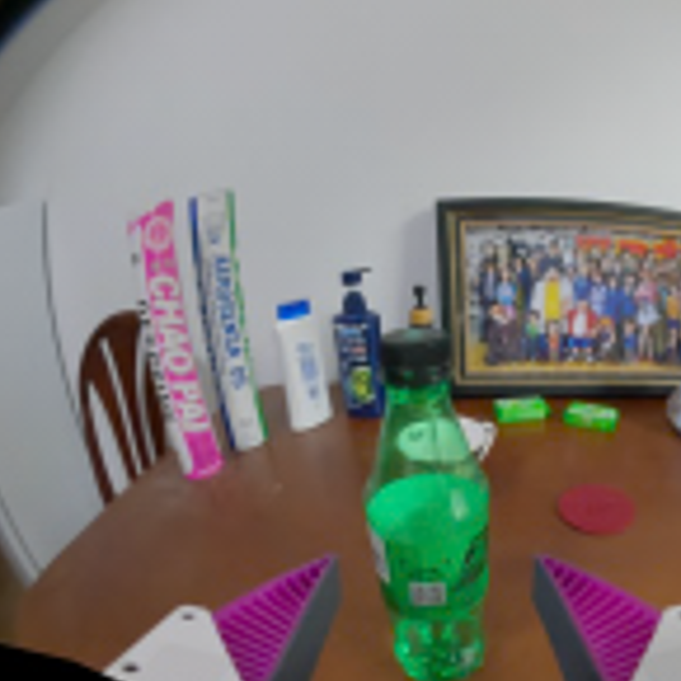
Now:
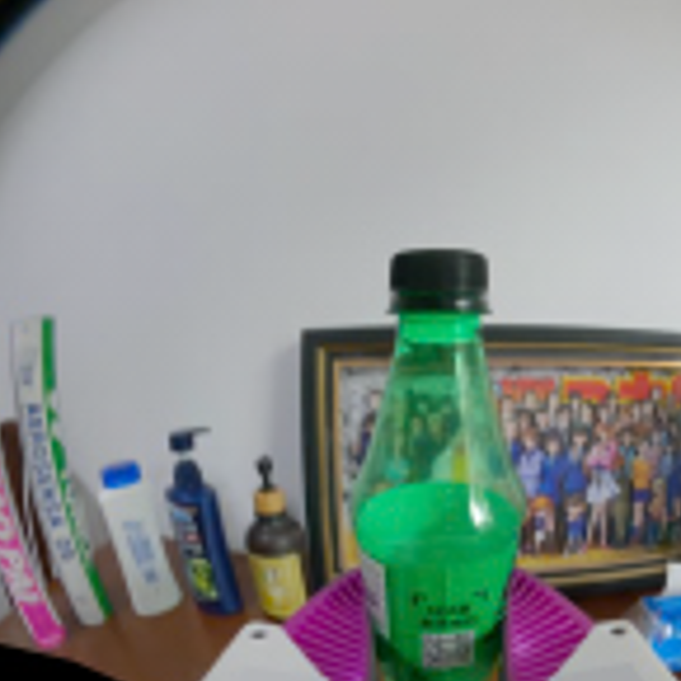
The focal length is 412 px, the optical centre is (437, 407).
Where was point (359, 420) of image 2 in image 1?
[477, 263]
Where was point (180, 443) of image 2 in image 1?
[351, 278]
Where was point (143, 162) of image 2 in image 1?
[254, 82]
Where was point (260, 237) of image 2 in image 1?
[385, 137]
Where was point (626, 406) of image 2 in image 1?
[661, 260]
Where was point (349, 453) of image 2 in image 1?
[472, 286]
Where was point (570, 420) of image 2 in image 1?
[623, 266]
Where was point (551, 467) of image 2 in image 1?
[612, 297]
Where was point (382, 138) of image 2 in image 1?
[476, 69]
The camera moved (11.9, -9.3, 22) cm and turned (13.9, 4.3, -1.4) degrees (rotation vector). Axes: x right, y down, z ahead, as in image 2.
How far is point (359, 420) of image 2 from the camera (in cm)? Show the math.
Match in image 1: (477, 263)
Lens distortion: too large to triangulate
Depth by eye ~ 50.7 cm
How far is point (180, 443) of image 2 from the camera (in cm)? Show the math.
Match in image 1: (351, 278)
Lens distortion: too large to triangulate
Depth by eye ~ 40.3 cm
